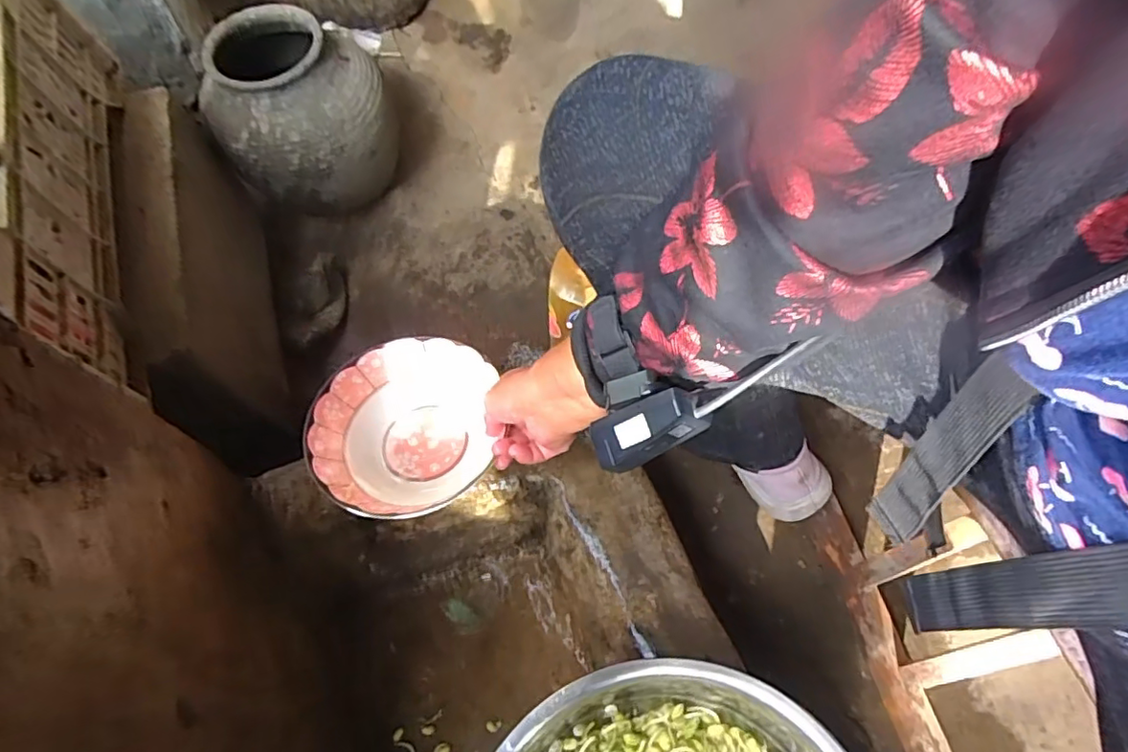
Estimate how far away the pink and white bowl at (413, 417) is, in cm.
51.8
